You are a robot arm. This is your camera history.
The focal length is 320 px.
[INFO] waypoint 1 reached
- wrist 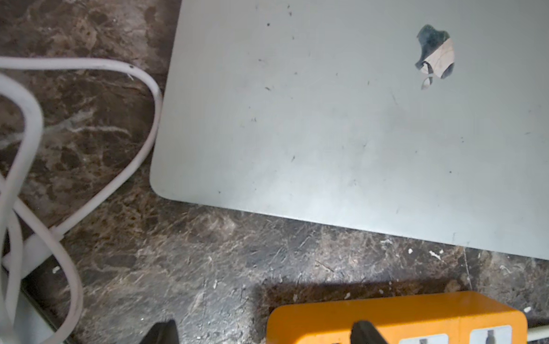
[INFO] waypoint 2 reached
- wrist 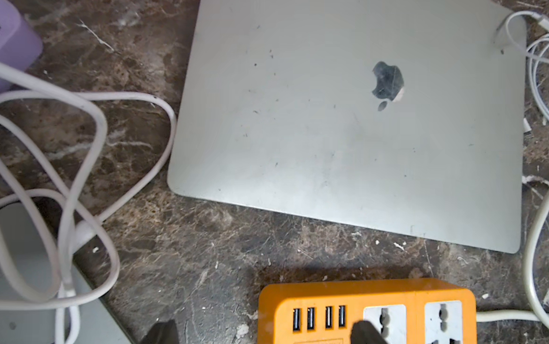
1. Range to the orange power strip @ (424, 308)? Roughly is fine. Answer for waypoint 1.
Roughly 19 cm.
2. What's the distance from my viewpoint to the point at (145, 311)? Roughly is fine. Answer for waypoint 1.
Depth: 15 cm.
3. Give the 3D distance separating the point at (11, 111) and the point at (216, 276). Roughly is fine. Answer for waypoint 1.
That's roughly 12 cm.
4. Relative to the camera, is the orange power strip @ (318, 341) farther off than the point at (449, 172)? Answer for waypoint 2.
no
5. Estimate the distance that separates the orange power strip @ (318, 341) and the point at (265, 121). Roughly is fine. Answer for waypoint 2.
Best guess: 13 cm.
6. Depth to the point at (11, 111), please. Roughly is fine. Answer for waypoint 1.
Close to 13 cm.
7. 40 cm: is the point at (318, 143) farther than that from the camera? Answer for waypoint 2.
no
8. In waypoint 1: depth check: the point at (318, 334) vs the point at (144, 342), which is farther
That would be the point at (318, 334).
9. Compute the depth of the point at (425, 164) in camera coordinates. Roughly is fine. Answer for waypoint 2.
26 cm or so.
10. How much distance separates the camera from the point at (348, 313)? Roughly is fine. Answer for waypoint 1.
17 cm from the camera.
